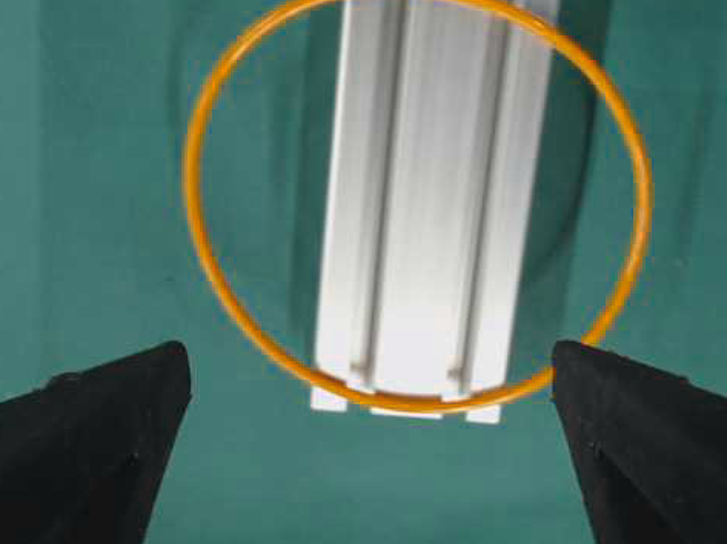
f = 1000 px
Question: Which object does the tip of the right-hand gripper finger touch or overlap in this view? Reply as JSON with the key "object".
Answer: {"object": "orange ring"}

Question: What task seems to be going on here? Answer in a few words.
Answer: Handling a thin ring near a metal rail

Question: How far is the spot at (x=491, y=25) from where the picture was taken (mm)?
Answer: 279

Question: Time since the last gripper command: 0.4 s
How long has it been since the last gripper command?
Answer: It has been 0.4 s since the last gripper command.

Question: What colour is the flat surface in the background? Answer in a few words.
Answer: Dark green

